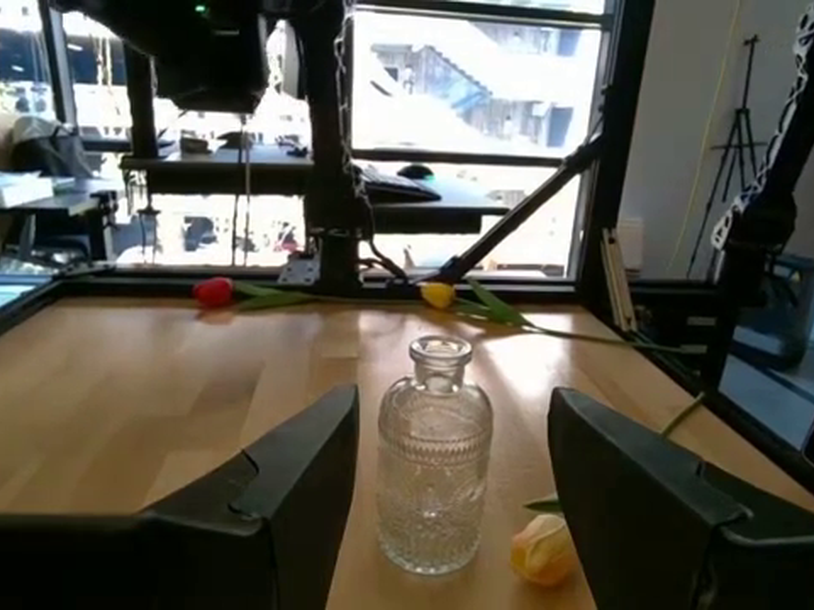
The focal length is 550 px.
Operator: Q: in the gripper's frame, how should the end effector translate to align with the yellow tulip @ (543, 549)? Roughly is fine.
Robot: 0.07 metres to the right and 0.18 metres down to line up with the yellow tulip @ (543, 549).
Operator: How far is the yellow tulip @ (543, 549) beyond where the jaws currently end, along the gripper axis? Roughly is fine.
Robot: Roughly 0.15 metres.
